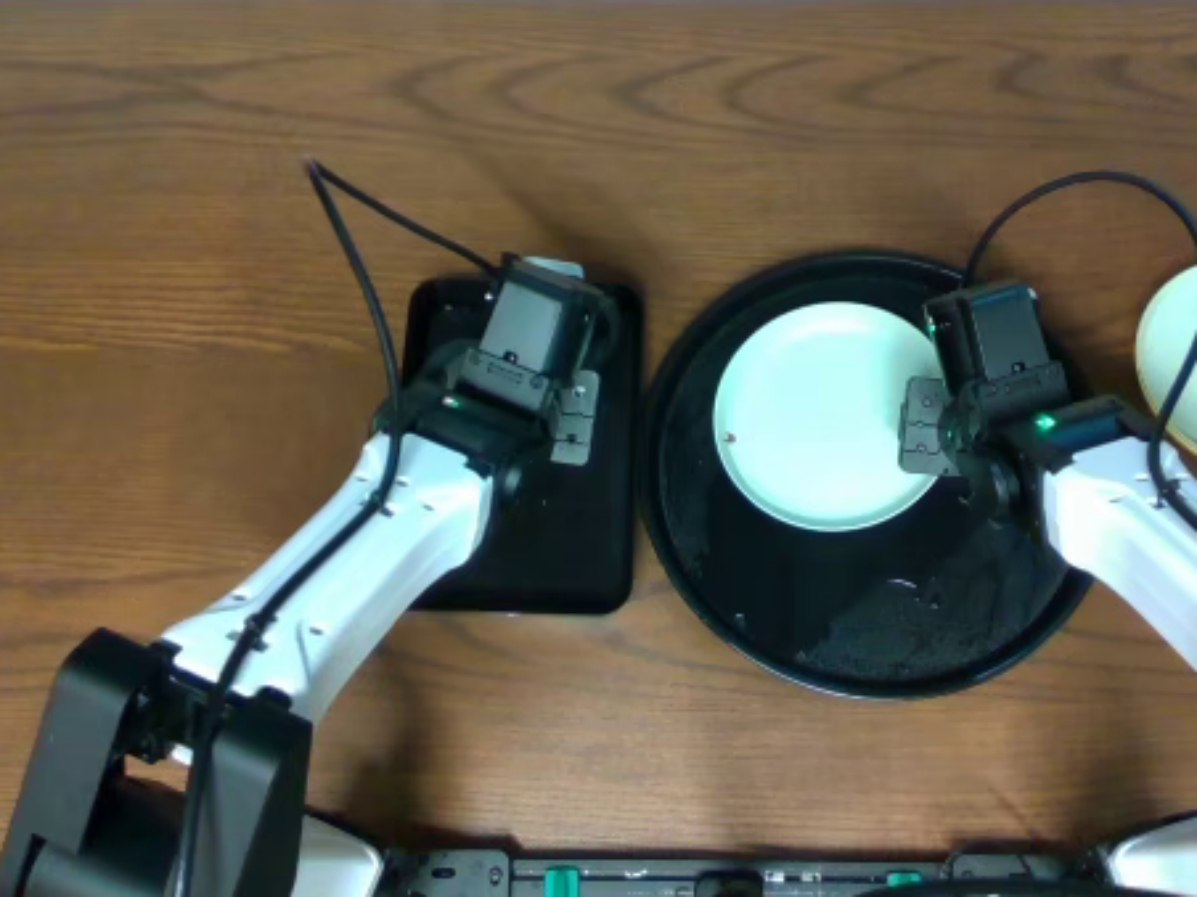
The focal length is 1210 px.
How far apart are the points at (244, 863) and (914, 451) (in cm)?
52.2
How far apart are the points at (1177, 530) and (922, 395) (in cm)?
28.2
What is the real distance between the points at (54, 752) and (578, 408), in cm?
41.2
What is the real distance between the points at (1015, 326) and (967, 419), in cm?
7.8
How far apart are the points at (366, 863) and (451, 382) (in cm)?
29.5
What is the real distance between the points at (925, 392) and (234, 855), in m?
0.534
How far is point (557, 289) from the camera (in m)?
0.648
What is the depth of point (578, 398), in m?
0.788
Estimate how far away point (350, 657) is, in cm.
51.2
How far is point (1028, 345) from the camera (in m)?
0.681
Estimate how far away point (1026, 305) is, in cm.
67.9
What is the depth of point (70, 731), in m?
0.435
